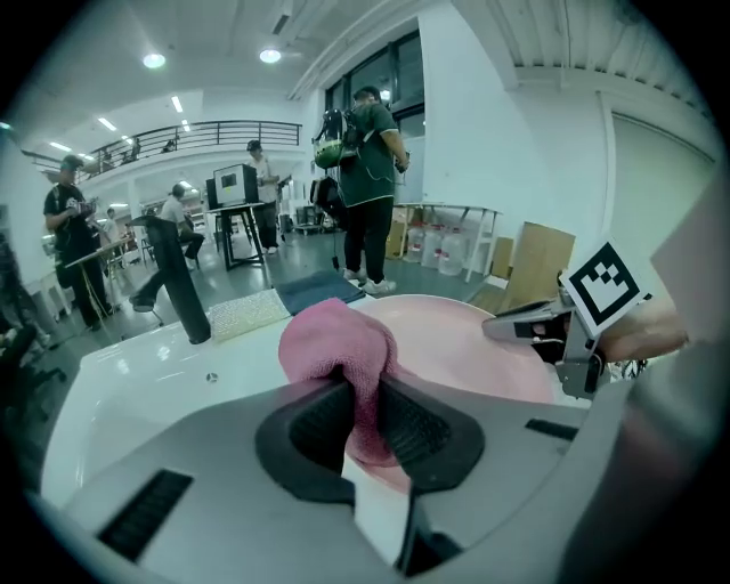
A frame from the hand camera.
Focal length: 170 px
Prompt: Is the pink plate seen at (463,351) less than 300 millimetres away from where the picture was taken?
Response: yes

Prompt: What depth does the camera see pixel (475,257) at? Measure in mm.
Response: 1560 millimetres, roughly.

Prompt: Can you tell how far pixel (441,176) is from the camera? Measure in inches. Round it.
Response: Depth: 82 inches.

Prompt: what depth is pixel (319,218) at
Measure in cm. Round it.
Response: The camera is 449 centimetres from pixel (319,218).

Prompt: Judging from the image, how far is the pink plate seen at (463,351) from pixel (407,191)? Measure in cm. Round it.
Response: 334 centimetres or so.

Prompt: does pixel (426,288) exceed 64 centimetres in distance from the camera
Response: yes

